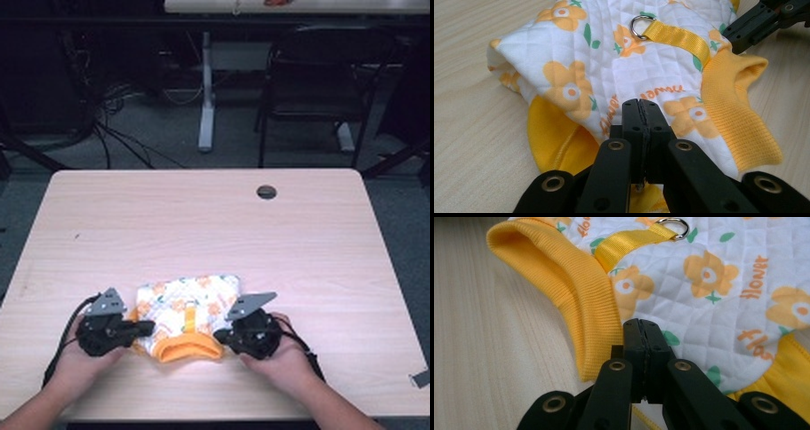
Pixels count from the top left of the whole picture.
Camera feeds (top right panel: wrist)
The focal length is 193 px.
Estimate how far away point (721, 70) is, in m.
0.127
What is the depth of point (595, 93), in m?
0.098
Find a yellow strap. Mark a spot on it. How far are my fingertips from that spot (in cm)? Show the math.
Where the fingertips would meet: pixel (638, 119), depth ≈ 11.4 cm
Yellow strap: pixel (675, 37), depth ≈ 12.9 cm
Ahead = object depth - fingertip depth = 12.9 - 11.4 = 1.5 cm
Right of the fingertips ≈ 2.6 cm
Down from the fingertips ≈ -5.4 cm
Distance = √(ahead² + right² + down²) = √(1.5² + 2.6² + (-5.4)²) = 6.2 cm
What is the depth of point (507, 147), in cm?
11.2
